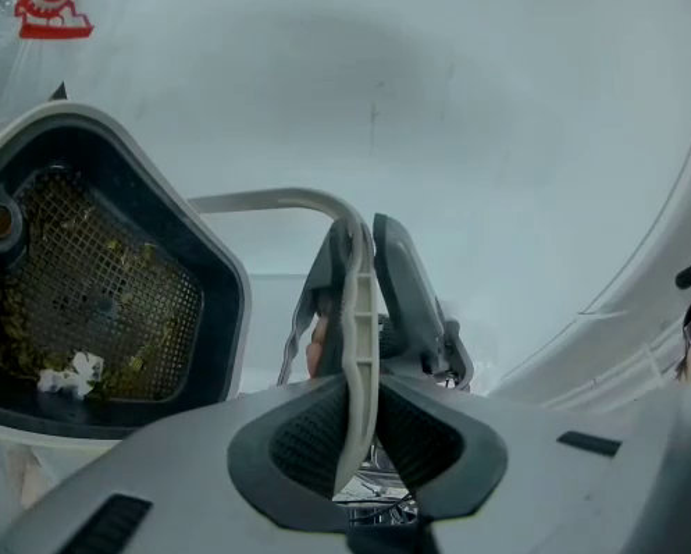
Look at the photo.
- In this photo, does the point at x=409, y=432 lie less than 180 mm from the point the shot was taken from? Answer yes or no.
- Yes.
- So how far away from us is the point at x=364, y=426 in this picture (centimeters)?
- Its depth is about 9.2 cm.
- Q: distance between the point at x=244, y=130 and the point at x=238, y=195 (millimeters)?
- Around 305 mm.
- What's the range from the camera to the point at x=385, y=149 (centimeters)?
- Estimated at 35.0 cm.
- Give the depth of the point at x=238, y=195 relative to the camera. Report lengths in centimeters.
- Roughly 16.4 cm from the viewpoint.
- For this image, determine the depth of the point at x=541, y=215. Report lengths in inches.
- I'd say 15.0 in.
